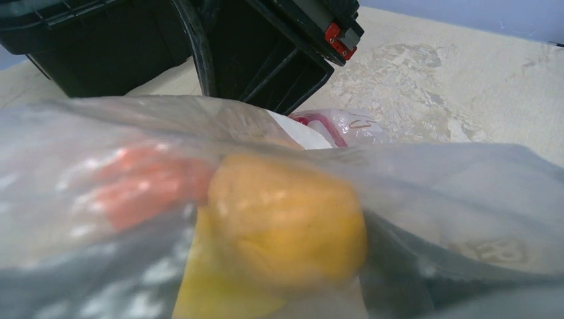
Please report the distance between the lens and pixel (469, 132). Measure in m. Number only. 0.272
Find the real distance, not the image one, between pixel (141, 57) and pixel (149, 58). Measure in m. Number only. 0.012
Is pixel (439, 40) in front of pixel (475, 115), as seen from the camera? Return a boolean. False
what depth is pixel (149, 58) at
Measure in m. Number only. 0.365
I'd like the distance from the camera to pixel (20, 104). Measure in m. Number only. 0.373
